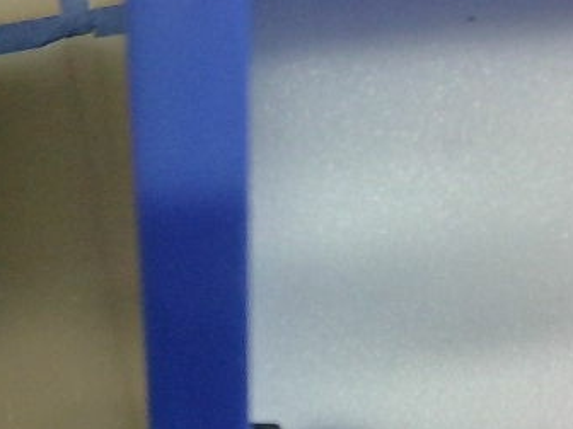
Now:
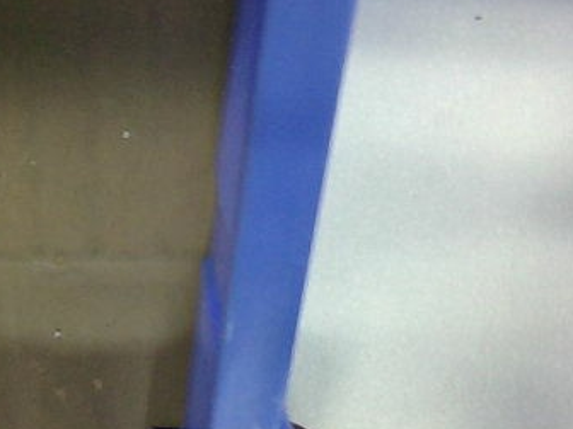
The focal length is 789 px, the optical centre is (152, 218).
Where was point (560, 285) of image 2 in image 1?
out of view
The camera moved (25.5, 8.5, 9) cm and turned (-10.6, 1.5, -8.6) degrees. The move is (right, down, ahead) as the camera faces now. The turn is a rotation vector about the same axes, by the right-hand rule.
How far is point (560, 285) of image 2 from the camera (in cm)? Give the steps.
Same point in image 1: out of view, so can't triangulate
Depth: about 27.0 cm
